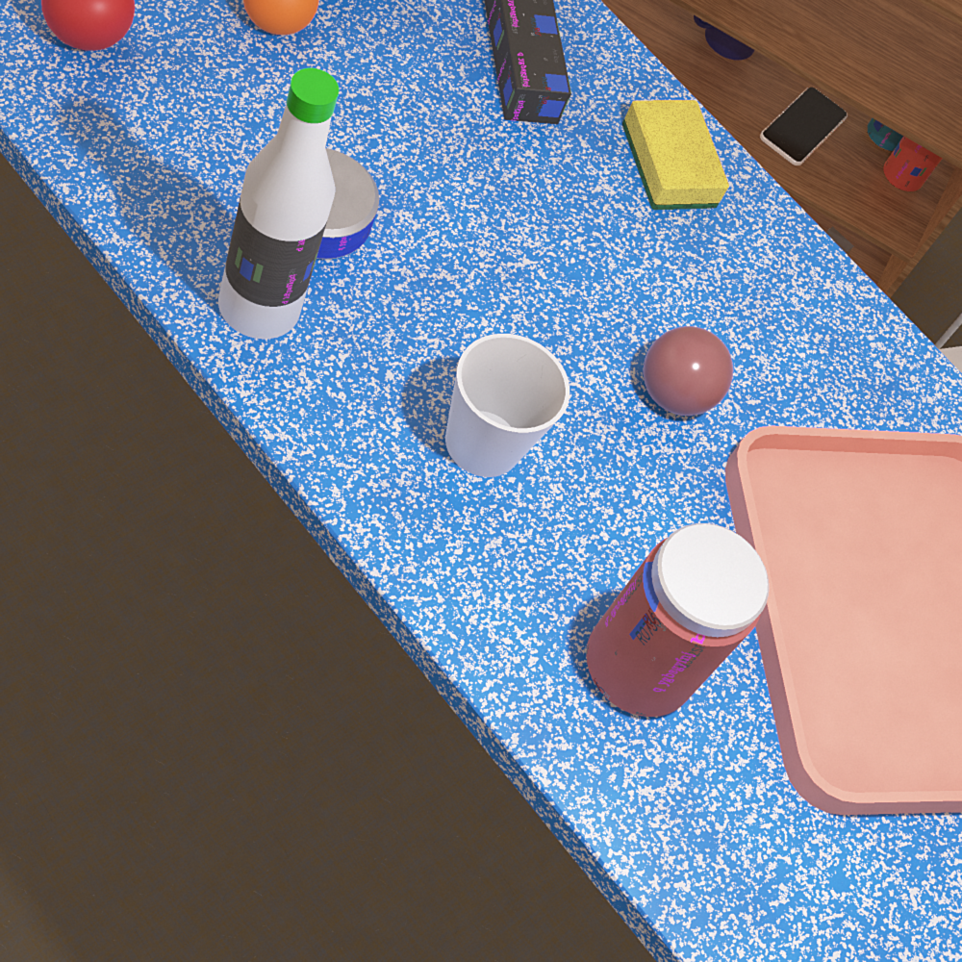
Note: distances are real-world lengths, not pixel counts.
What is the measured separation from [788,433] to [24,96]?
0.627 m

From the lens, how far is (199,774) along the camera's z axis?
79.84 inches

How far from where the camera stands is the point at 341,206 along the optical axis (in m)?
1.249

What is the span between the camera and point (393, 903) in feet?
6.597

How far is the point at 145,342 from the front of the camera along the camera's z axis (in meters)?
2.313

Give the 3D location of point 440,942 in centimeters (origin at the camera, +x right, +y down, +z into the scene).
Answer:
(-4.8, 54.7, 200.2)

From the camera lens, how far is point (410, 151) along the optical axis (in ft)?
4.399

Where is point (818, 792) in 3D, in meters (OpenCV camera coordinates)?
(0.225, 0.208, 1.126)

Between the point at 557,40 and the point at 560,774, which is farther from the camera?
the point at 557,40

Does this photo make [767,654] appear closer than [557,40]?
Yes

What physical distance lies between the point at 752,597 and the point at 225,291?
1.420ft

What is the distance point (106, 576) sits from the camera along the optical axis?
6.972 ft

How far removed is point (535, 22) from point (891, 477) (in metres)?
0.474

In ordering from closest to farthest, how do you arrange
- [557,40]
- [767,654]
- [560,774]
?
[560,774]
[767,654]
[557,40]

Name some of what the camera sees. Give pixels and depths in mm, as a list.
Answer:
- bottle (282,215): 1097 mm
- jar (677,620): 1033 mm

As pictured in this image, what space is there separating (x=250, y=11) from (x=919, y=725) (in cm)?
74.8

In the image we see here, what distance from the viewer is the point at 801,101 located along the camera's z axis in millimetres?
2578

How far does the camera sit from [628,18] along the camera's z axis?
101.67 inches
